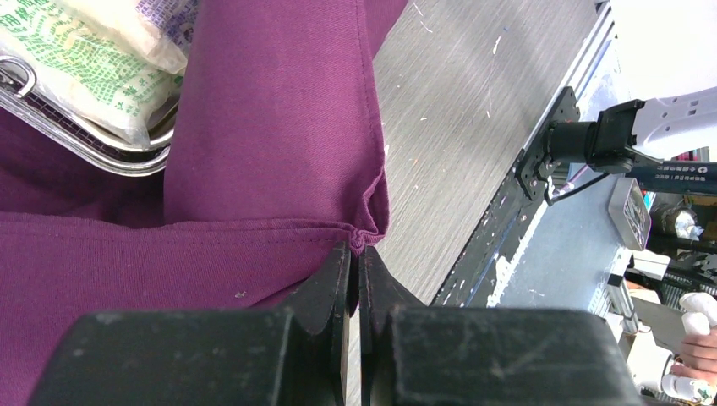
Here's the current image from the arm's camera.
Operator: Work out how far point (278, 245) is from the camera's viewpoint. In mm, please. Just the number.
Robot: 152
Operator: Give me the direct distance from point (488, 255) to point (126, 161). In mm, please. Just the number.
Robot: 466
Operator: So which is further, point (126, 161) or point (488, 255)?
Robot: point (488, 255)
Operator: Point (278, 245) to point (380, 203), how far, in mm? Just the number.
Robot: 47
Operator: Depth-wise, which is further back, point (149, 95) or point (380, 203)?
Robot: point (149, 95)
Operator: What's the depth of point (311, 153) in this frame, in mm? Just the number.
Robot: 163
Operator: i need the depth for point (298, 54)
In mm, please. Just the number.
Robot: 167
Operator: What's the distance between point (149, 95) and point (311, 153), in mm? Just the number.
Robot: 118
